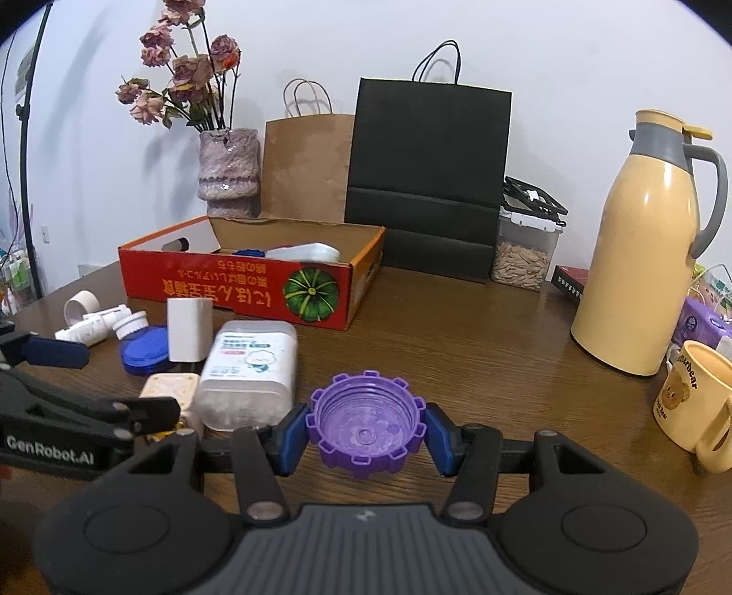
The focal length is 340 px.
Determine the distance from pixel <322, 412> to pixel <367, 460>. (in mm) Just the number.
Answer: 29
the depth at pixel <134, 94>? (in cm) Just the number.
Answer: 49.4
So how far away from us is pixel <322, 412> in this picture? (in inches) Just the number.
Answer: 5.4
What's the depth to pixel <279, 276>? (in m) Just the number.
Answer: 0.332
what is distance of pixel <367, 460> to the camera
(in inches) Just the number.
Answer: 4.7
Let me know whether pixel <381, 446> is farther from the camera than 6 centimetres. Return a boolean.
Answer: True
